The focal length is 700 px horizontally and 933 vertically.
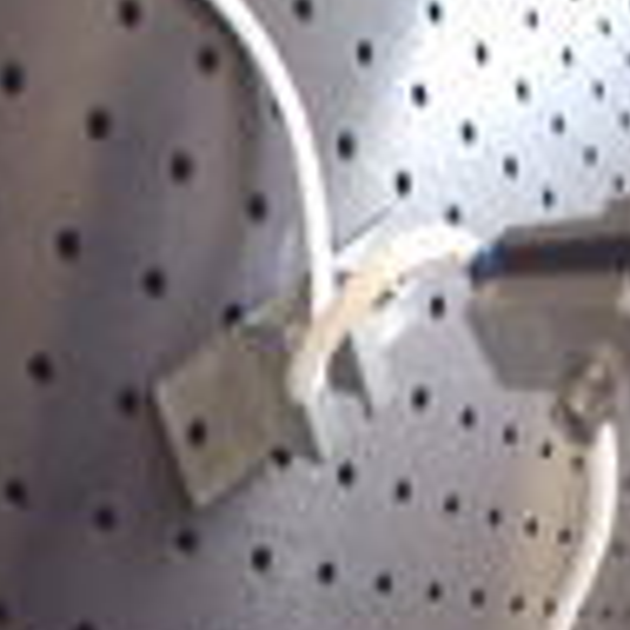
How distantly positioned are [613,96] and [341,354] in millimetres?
188

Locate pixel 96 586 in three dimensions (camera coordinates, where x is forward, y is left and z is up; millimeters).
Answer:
(176, 59, -55)

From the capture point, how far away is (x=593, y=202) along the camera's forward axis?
0.291 meters

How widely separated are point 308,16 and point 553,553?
196mm

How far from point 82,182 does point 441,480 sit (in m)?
0.145

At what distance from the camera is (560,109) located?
0.276 meters

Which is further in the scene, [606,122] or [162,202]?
[606,122]

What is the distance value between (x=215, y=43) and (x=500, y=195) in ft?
0.397

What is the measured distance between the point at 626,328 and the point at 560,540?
0.735 feet

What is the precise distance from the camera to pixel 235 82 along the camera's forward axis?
194 mm

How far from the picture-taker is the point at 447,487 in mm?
246

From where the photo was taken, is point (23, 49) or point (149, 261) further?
point (149, 261)

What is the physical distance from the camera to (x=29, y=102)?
6.39 inches

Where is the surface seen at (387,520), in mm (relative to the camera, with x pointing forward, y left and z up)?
(231, -24, -52)

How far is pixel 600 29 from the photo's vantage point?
0.990 feet

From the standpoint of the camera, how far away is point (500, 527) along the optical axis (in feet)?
0.862

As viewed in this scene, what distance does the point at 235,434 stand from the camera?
0.194m

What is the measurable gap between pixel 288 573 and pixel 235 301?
2.57 inches

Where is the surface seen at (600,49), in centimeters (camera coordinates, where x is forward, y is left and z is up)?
(29.2, -13.0, 9.1)

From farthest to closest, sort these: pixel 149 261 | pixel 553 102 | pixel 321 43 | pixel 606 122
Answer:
pixel 606 122, pixel 553 102, pixel 321 43, pixel 149 261

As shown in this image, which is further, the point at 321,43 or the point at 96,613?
the point at 321,43

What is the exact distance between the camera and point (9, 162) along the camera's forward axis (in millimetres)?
160

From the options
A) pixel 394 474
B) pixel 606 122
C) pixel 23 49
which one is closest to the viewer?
pixel 23 49
